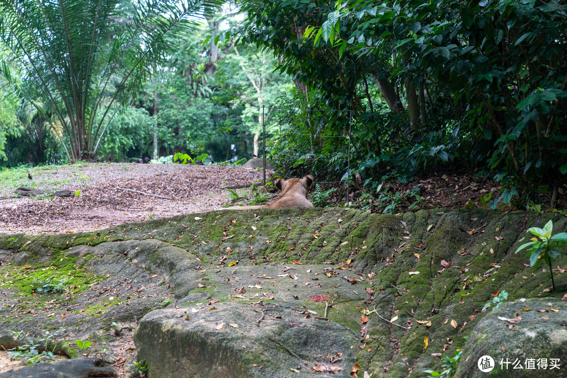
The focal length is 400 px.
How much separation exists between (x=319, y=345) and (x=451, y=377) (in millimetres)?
1035

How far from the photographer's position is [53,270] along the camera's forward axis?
5629 millimetres

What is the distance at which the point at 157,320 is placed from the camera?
3.41 meters

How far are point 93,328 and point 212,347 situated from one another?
175cm

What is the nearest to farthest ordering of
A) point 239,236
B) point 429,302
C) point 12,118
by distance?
point 429,302
point 239,236
point 12,118

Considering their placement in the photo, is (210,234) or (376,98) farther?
(376,98)

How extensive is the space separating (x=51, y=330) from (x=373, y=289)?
3.28 m

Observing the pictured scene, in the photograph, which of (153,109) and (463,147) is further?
(153,109)

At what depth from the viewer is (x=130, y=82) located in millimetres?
15164

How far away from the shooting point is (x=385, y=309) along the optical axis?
12.2 feet

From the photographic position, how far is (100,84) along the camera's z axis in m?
15.2

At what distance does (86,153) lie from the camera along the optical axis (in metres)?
15.4

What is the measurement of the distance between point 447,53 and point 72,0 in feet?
42.3

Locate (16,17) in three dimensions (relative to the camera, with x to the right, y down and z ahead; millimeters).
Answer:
(-8333, -5340, 12562)

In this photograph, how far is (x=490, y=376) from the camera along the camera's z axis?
89.2 inches

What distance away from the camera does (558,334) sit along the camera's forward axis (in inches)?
87.4

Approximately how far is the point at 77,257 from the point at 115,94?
1074 cm

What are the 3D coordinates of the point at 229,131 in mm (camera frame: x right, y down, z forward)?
(-3839, -4101, 28766)

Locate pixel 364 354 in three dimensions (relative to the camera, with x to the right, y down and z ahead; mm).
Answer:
(636, 1295, 3162)

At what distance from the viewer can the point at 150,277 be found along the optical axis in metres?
5.14

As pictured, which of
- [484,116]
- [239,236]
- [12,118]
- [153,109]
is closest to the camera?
[484,116]

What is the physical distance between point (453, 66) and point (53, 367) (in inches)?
174

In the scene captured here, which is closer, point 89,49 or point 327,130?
point 327,130
